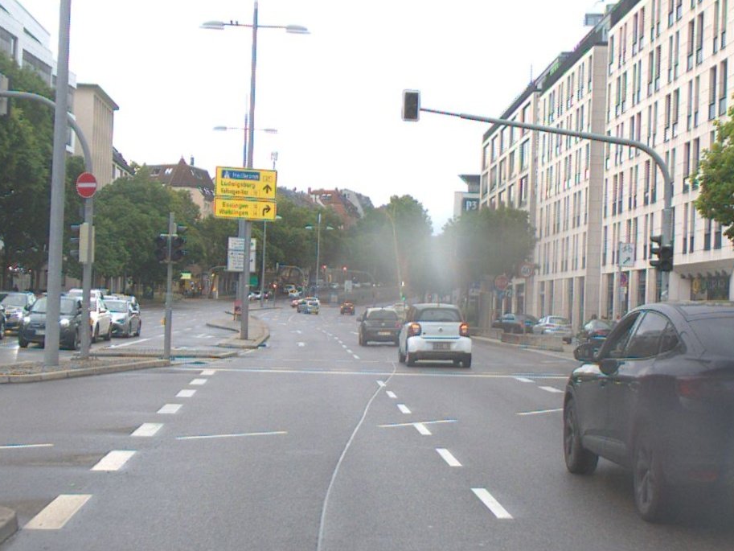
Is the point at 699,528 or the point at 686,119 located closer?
the point at 699,528

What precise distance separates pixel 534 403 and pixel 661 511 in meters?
11.1

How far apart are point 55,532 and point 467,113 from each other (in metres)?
24.6

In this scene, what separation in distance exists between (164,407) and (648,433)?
10588 millimetres

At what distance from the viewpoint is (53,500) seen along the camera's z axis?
10.0 meters

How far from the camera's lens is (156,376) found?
25.1 metres

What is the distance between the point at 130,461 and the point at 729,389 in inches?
247

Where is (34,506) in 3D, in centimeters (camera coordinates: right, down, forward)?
(-257, 170, 998)

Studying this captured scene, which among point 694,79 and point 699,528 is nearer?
point 699,528

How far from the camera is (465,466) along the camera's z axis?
1261 cm

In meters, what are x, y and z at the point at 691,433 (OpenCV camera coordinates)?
(2.12, 0.98, 8.52)

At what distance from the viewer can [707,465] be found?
8504 mm

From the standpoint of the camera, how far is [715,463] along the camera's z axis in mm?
8344

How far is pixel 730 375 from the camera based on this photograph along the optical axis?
27.6ft

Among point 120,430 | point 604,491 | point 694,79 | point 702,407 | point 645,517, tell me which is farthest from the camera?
point 694,79

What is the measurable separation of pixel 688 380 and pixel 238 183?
148 feet

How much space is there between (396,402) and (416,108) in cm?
1327

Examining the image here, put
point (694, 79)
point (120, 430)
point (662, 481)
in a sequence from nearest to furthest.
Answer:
point (662, 481) < point (120, 430) < point (694, 79)

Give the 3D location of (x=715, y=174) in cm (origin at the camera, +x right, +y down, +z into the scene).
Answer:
(991, -272, 3718)

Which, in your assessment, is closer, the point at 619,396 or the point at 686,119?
the point at 619,396

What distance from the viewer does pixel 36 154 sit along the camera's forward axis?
61.6 m

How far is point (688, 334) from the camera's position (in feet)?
30.9

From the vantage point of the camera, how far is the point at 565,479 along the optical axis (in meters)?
11.8
